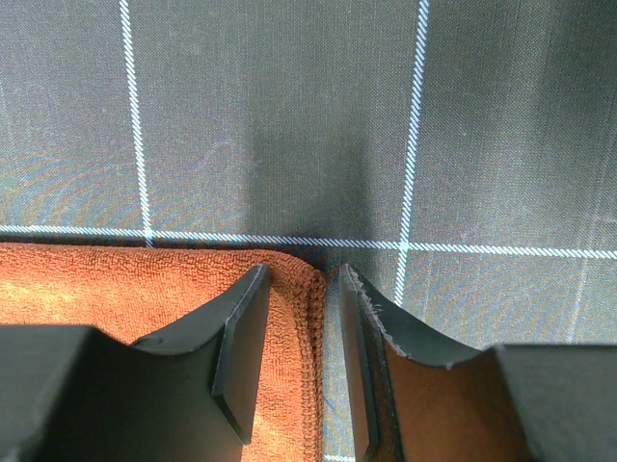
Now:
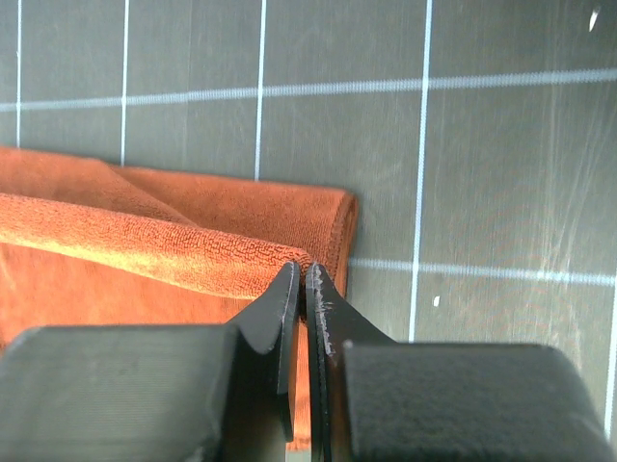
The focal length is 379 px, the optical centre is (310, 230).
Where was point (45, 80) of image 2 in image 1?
out of view
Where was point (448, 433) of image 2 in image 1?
on the gripper
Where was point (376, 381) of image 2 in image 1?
on the gripper
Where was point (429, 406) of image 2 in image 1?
on the gripper
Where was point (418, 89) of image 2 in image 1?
[394, 253]
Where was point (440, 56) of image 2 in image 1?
[428, 207]
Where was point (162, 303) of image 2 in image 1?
out of view
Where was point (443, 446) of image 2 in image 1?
on the gripper
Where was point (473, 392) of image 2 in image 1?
on the gripper
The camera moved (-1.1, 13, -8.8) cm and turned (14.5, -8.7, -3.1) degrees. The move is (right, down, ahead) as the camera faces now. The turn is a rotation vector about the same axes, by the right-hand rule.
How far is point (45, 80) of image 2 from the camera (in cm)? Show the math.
In image 1: out of view, so can't triangulate
Depth by eye ~ 29.7 cm
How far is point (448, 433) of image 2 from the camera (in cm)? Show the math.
In image 1: it moves with the camera, so can't triangulate
Depth by eye ~ 2.9 cm
